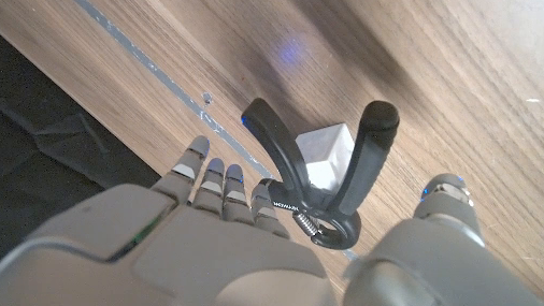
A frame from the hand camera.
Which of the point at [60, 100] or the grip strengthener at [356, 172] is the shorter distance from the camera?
grip strengthener at [356, 172]
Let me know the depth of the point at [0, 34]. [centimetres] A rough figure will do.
43
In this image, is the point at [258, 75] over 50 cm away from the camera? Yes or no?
No.
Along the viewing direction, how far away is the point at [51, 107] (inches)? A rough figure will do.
18
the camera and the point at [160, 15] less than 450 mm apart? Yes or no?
Yes.
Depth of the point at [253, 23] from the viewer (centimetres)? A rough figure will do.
20
